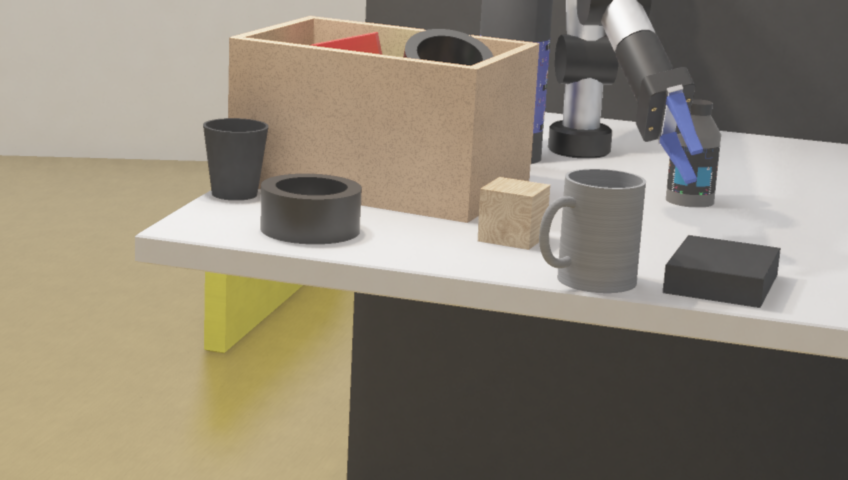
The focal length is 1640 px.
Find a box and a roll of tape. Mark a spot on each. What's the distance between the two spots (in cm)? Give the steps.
Box: at (722, 271), depth ≈ 156.3 cm
Roll of tape: at (309, 213), depth ≈ 167.2 cm
Difference across the image ≈ 40.5 cm
Depth difference = 167.2 - 156.3 = 10.9 cm
Straight-line distance = √(difference across the image² + depth difference²) = √(40.5² + 10.9²) = 41.9 cm
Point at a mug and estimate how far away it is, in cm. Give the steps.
Location: (597, 230)
Opposite edges: (540, 225), (640, 234)
Size in the image = √((640 - 540)² + (234 - 225)²) = 100 px
Real size ≈ 10.1 cm
Distance = focal length × real size / size in the image = 1640 × 10.1 / 100 = 165.6 cm
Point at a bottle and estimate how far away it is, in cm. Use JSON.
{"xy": [699, 162], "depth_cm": 188.5}
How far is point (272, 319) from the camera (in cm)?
336.5
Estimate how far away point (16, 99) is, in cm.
451.5
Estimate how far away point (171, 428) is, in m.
2.806
